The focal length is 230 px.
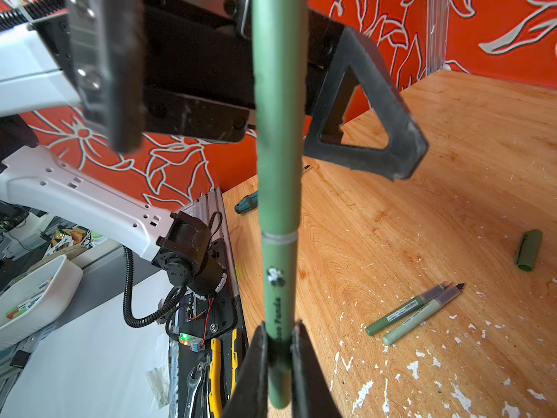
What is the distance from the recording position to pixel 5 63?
0.191 metres

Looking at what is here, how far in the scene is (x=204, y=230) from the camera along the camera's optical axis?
392 millimetres

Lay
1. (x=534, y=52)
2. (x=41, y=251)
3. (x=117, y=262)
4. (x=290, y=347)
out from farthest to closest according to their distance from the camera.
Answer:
(x=41, y=251) → (x=117, y=262) → (x=534, y=52) → (x=290, y=347)

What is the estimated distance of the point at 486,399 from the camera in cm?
23.1

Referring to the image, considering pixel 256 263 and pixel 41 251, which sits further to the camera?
pixel 41 251

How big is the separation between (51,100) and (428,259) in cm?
47.3

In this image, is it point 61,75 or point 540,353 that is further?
point 540,353

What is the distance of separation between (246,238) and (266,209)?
45.9 cm

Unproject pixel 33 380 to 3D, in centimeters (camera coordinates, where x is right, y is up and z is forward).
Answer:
(-48.9, -32.1, 48.0)

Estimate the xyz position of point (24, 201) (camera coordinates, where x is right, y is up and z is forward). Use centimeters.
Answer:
(-30.4, 0.8, 28.3)

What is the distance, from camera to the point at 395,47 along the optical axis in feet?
2.084

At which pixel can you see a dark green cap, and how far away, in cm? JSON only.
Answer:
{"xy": [528, 250], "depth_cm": 28.9}

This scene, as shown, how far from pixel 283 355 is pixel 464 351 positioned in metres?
0.285

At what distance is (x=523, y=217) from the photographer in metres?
0.324

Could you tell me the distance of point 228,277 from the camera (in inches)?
17.92

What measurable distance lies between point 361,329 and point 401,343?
0.156 ft

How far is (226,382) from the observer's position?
333 millimetres

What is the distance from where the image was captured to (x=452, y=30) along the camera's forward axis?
604 millimetres
